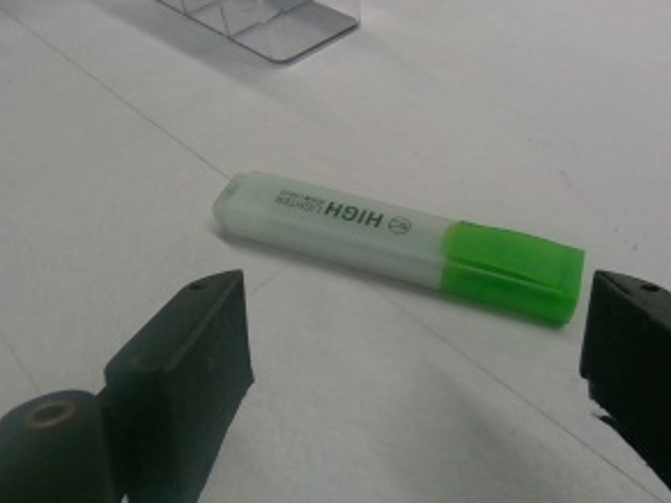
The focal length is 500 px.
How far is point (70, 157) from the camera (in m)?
0.209
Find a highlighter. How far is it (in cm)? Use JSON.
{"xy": [391, 240], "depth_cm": 15.4}
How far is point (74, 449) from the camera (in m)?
0.057
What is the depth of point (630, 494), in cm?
11.9
